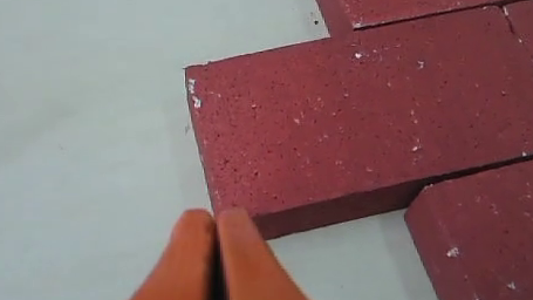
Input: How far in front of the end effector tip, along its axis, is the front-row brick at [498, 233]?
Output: Something like 0.189 meters.
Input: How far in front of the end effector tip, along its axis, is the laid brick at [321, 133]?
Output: Something like 0.247 meters.
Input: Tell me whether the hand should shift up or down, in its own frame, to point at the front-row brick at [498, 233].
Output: Shift down.
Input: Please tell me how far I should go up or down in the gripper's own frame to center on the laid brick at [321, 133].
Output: Move 0.081 meters down.
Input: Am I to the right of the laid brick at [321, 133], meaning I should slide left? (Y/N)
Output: N
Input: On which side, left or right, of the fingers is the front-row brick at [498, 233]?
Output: I'd say right.
